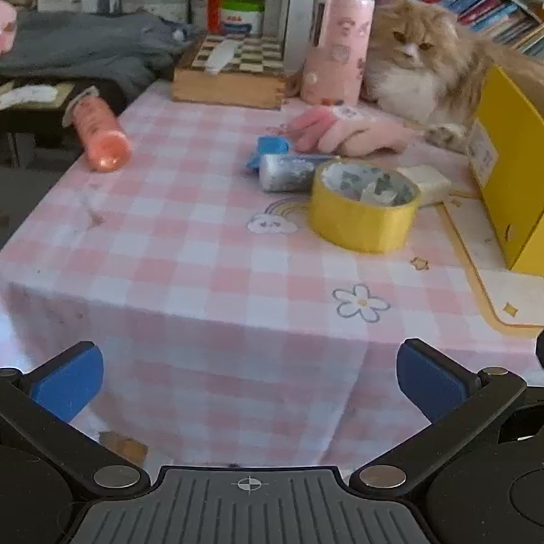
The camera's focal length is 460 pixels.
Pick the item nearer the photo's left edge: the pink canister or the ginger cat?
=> The pink canister
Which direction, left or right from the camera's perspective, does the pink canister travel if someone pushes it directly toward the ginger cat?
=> Right
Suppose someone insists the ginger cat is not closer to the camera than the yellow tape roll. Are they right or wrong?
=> Right
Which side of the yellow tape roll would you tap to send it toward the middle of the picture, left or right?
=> Right
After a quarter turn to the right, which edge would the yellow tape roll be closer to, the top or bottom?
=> Bottom
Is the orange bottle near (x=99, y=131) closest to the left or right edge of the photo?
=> Left
